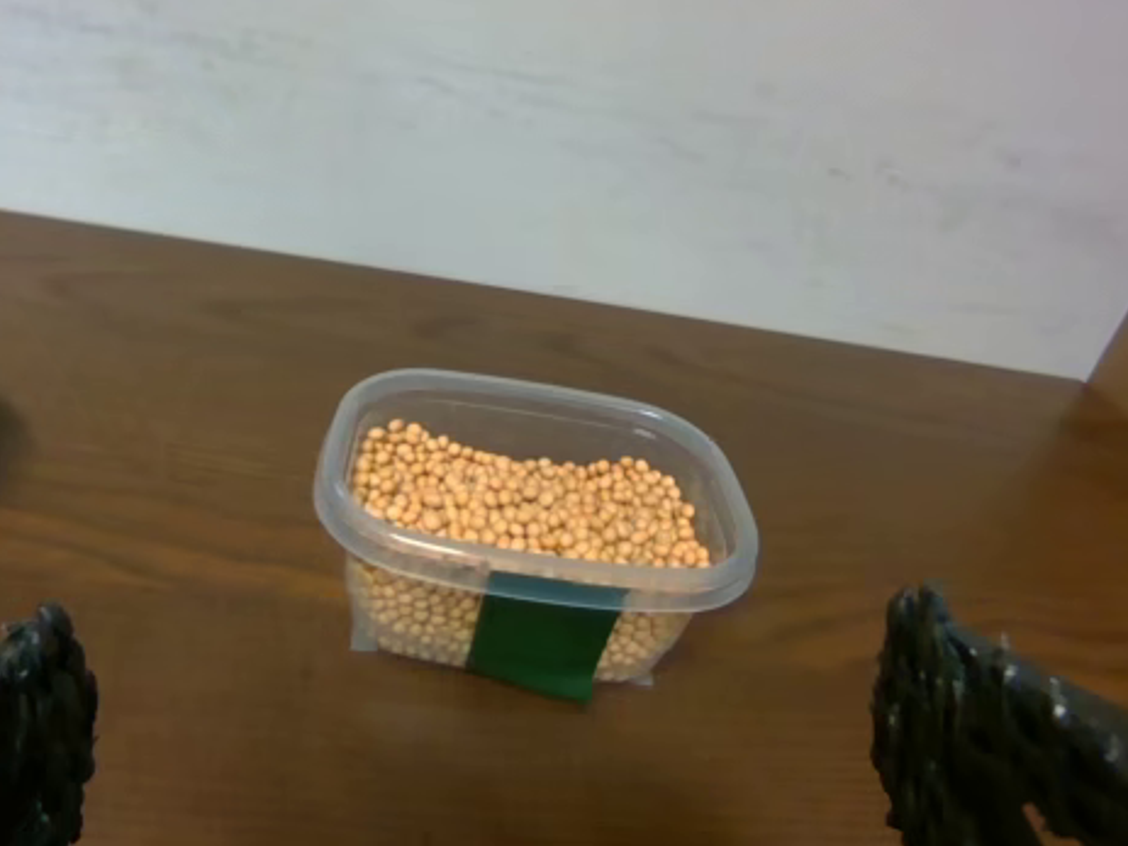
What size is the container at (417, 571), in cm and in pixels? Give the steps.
True span ≈ 15.3 cm
Edge pixels: (315, 501), (757, 557)
Span in pixels = sqrt((757 - 315)^2 + (557 - 501)^2) = 446 px
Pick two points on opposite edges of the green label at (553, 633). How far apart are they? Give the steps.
True span ≈ 4.4 cm
Edge pixels: (481, 615), (601, 646)
Span in pixels = sqrt((601 - 481)^2 + (646 - 615)^2) = 124 px
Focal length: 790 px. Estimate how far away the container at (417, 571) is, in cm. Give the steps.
Distance = focal length * true span / span in pixels = 790 * 15.3 / 446 = 27.1 cm
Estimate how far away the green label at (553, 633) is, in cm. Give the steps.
Distance = focal length * true span / span in pixels = 790 * 4.4 / 124 = 28.0 cm
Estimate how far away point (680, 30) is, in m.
0.533
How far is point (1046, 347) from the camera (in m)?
0.662
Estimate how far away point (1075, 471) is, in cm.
53.0
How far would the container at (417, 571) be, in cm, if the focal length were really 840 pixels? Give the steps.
Distance = focal length * true span / span in pixels = 840 * 15.3 / 446 = 28.8 cm
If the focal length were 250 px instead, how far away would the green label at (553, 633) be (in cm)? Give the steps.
Distance = focal length * true span / span in pixels = 250 * 4.4 / 124 = 8.9 cm
